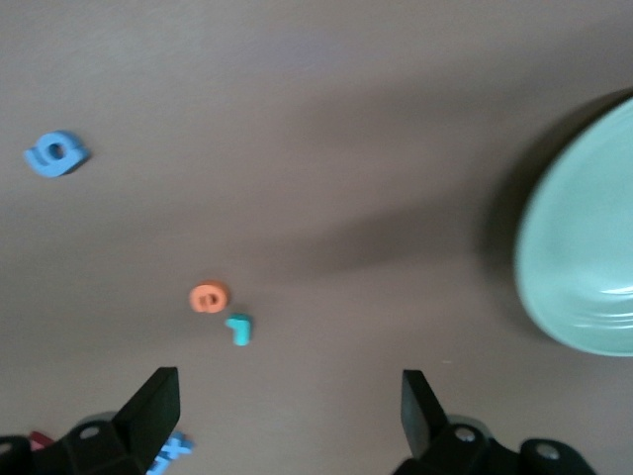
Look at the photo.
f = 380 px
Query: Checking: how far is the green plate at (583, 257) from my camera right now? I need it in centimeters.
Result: Approximately 27.1 cm
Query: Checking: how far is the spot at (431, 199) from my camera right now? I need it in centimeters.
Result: Approximately 26.0 cm
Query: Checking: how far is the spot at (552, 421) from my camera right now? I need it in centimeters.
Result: Approximately 34.6 cm
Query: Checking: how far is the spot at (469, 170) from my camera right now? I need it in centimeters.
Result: Approximately 25.1 cm
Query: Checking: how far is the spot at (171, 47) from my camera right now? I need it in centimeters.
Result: Approximately 22.4 cm
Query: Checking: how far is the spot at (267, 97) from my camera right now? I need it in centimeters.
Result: Approximately 23.5 cm
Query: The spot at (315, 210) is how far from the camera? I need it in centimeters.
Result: Approximately 26.5 cm
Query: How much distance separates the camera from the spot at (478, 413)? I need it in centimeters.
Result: Approximately 34.4 cm
